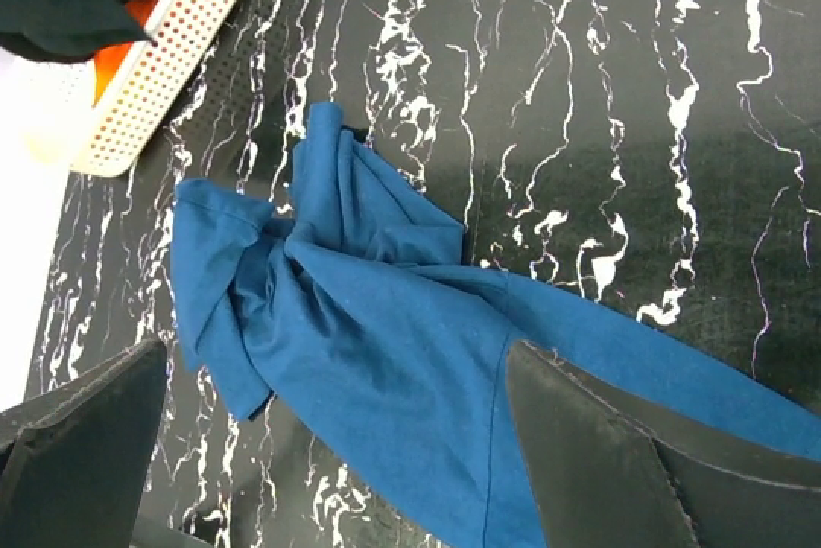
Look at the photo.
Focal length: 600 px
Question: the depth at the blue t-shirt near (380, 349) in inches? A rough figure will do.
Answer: I'd estimate 16 inches.

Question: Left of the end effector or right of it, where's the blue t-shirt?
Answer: My answer: right.

